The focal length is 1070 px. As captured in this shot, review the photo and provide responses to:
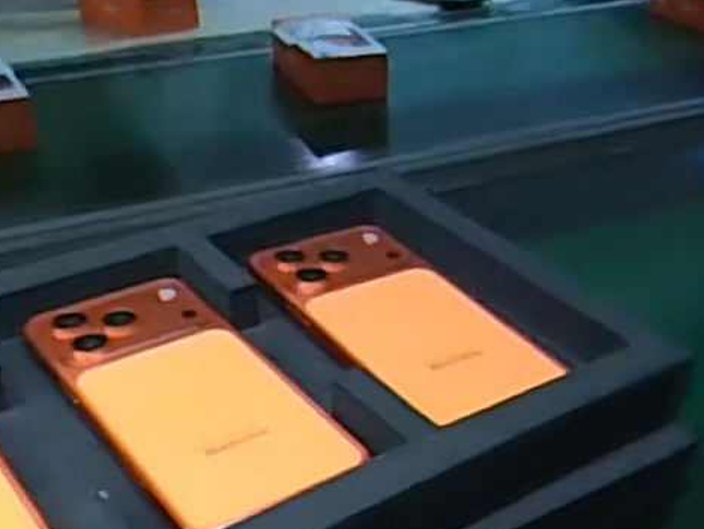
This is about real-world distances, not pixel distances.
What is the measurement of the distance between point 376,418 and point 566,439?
0.072 metres

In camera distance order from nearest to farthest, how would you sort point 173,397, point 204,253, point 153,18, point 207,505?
point 207,505 → point 173,397 → point 204,253 → point 153,18

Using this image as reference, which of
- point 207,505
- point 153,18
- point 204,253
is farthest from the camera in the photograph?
point 153,18

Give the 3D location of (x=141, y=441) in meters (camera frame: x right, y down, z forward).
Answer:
(-0.079, 0.066, 0.404)

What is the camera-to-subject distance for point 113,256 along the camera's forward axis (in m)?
0.502

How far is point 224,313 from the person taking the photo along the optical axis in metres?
0.478

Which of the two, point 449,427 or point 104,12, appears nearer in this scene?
point 449,427

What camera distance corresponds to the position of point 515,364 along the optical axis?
0.444 meters

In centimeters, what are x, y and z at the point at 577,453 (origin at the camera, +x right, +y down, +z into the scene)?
(8.6, 7.2, 40.1)

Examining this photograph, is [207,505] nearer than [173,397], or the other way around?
[207,505]

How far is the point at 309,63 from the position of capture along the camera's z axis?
4.187 feet

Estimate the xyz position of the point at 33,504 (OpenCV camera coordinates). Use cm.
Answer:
(-11.0, 8.3, 37.6)

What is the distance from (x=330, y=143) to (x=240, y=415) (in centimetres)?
89.2

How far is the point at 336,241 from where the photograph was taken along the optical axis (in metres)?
0.540

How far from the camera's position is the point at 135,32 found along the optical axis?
4.683 feet

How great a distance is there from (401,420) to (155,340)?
4.83 inches

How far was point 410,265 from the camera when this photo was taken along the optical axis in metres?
0.522

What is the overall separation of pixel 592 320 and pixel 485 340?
0.048m

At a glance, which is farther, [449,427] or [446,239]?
[446,239]

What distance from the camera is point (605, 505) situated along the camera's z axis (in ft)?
1.468

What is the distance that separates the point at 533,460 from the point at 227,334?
14.8cm

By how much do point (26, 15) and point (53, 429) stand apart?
1.288 metres

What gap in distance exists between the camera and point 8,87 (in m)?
1.132
